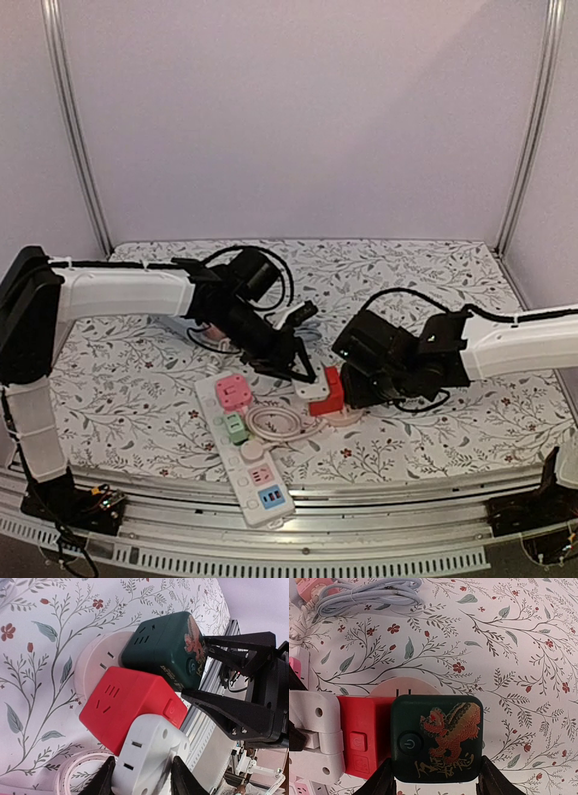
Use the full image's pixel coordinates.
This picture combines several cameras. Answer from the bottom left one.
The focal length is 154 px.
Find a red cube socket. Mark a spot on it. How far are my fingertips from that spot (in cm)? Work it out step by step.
Where the fingertips would meet: at (143, 764), depth ~ 9.3 cm
Red cube socket: at (129, 702), depth ~ 10.0 cm
Forward = object depth - fingertip depth = 10.0 - 9.3 = 0.7 cm
Right of the fingertips ~ -0.9 cm
Down from the fingertips ~ -4.1 cm
Straight-line distance = sqrt(forward**2 + right**2 + down**2) = sqrt(0.7**2 + (-0.9)**2 + (-4.1)**2) = 4.3 cm
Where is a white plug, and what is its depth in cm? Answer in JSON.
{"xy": [151, 752], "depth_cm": 7.4}
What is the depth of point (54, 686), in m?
0.138
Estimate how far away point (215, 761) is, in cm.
46.6
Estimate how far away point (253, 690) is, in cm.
13.2
